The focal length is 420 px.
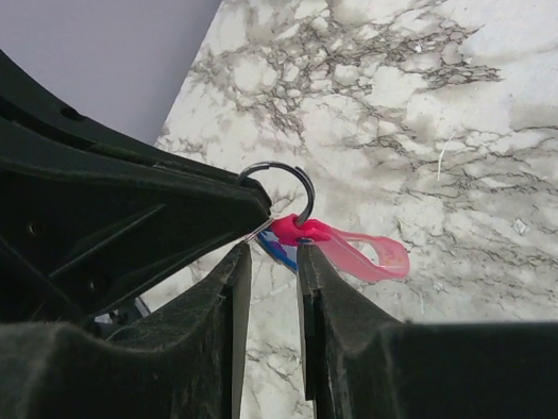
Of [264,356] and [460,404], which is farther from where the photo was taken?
[264,356]

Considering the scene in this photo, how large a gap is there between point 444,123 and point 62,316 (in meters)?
0.296

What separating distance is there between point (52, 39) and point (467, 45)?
60.1 centimetres

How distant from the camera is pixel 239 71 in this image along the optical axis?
0.597m

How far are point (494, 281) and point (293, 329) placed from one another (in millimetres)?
181

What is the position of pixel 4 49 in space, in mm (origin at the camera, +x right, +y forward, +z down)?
(-401, 613, -234)

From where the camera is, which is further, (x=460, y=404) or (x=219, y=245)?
(x=219, y=245)

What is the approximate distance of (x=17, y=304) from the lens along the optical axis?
153 millimetres

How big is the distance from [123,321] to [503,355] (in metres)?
0.630

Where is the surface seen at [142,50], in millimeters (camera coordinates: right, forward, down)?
(-233, 715, -272)

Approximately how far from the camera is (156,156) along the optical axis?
153 millimetres

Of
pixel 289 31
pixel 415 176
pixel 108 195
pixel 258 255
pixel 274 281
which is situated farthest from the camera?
pixel 289 31

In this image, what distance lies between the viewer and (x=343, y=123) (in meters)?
0.414

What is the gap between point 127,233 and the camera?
0.504 ft

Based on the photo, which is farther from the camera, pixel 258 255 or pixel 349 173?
pixel 258 255

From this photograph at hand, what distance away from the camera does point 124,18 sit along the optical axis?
26.92 inches

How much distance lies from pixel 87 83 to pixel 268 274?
0.483 m

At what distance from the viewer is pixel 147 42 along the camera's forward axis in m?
0.715

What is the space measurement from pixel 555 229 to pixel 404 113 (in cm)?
16.0

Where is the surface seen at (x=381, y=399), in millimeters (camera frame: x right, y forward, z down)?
(10, 40, 18)

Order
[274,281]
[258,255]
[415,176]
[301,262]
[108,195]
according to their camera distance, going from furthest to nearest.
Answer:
[258,255] → [274,281] → [415,176] → [108,195] → [301,262]

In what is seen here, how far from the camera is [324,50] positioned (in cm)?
47.1

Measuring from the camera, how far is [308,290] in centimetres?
10.1
